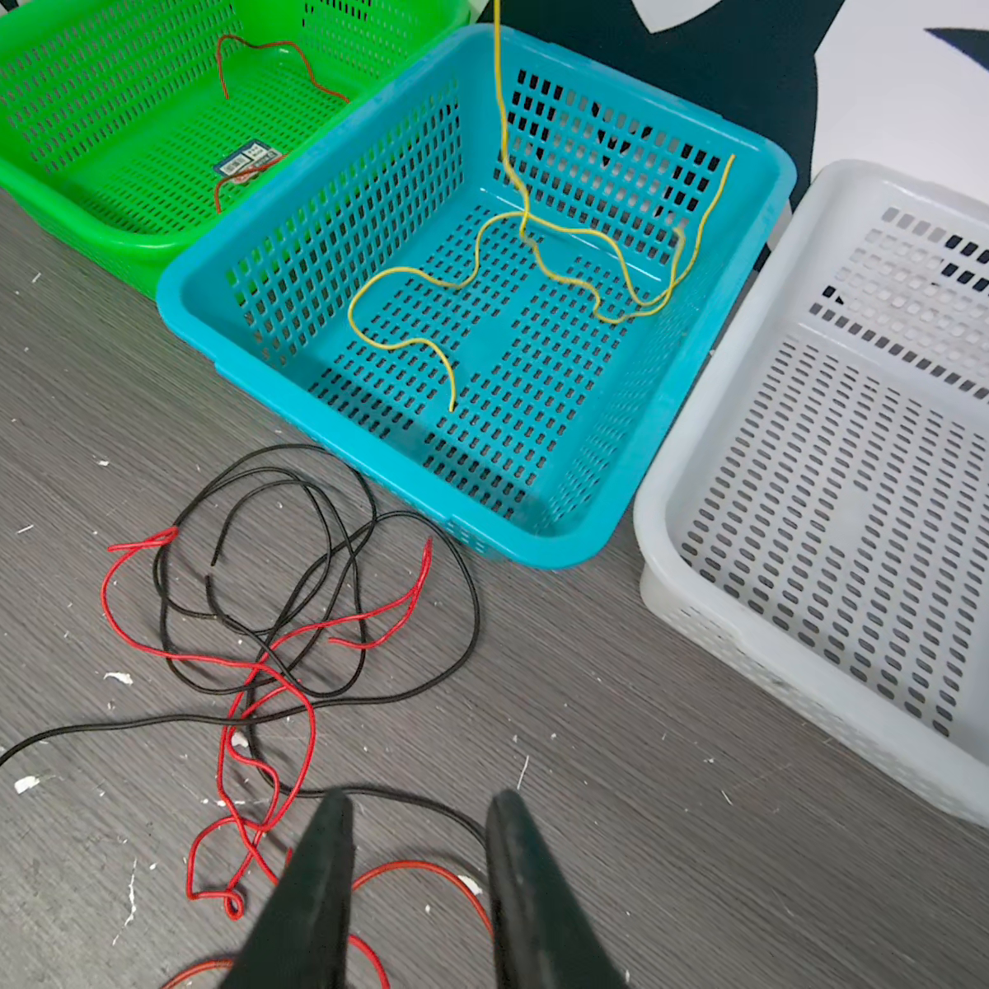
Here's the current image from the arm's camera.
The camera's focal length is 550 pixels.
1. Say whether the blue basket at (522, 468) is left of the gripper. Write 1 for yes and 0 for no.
0
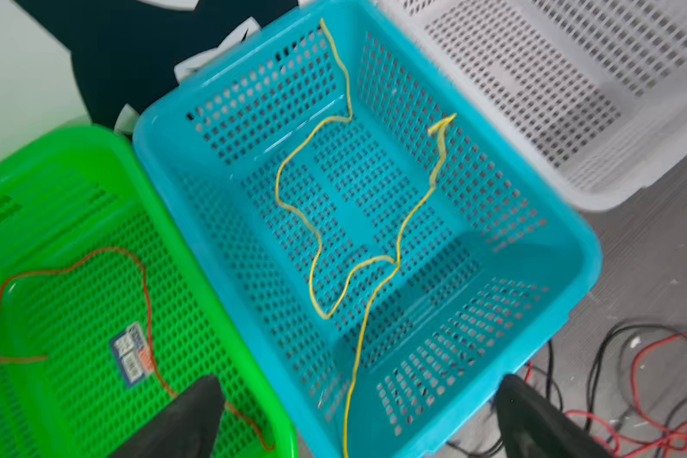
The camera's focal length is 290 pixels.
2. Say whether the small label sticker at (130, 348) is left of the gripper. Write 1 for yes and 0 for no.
1
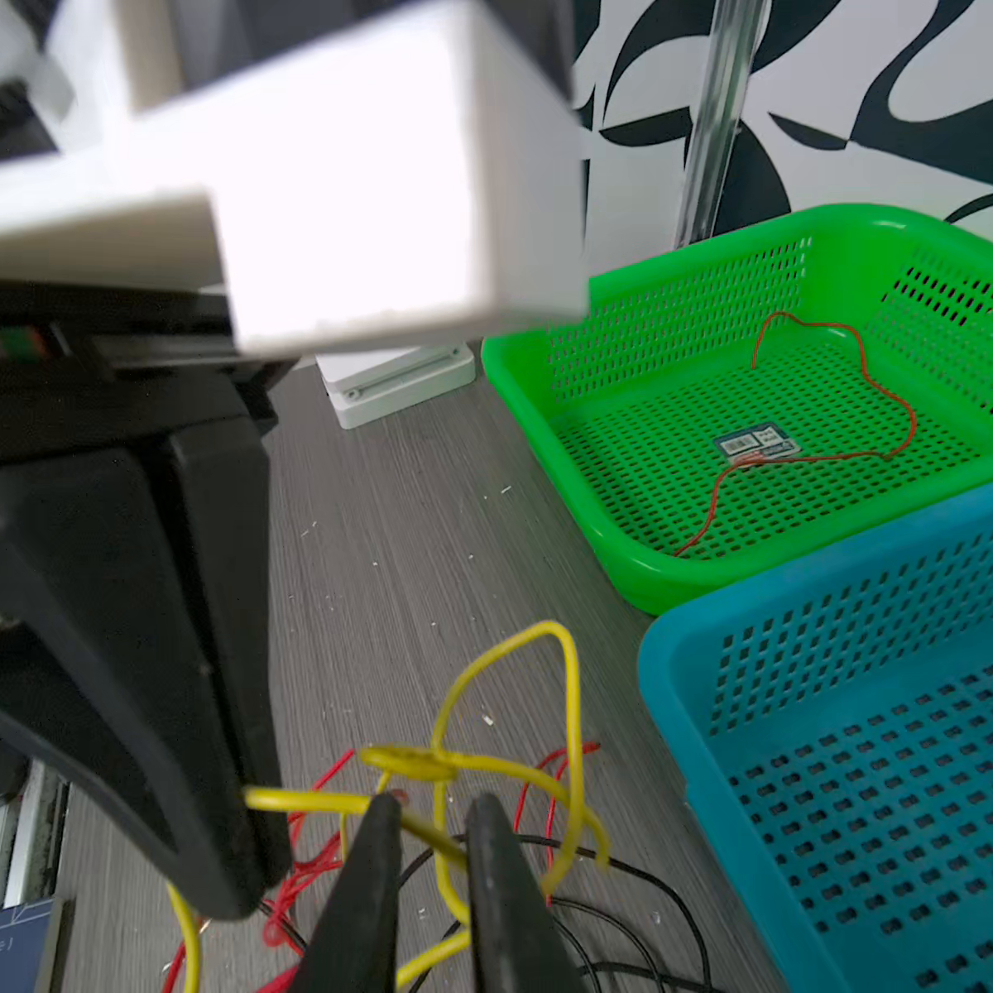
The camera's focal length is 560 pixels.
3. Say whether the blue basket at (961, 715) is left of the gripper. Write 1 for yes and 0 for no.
0
